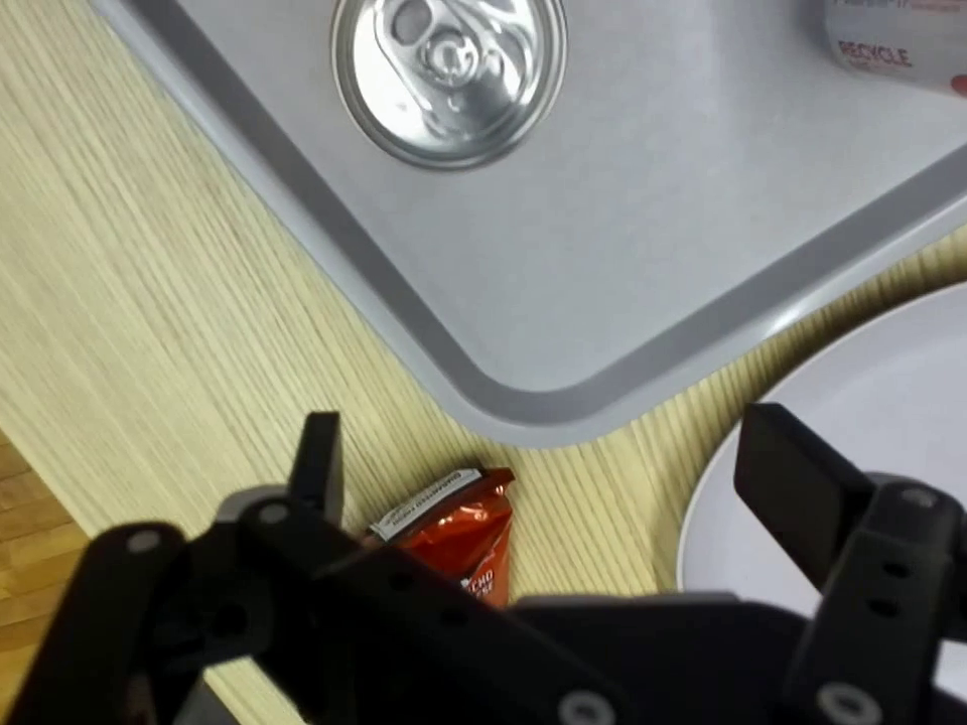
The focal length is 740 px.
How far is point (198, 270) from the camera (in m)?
0.307
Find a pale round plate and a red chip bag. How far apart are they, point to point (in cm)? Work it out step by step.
Pale round plate: at (917, 394), depth ≈ 31.9 cm
Red chip bag: at (451, 525), depth ≈ 31.9 cm
Difference across the image ≈ 21.0 cm
Depth difference = 31.9 - 31.9 = 0.0 cm
Straight-line distance = √(difference across the image² + depth difference²) = √(21.0² + 0.0²) = 21.0 cm
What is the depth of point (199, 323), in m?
0.318
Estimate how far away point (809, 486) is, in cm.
13.1
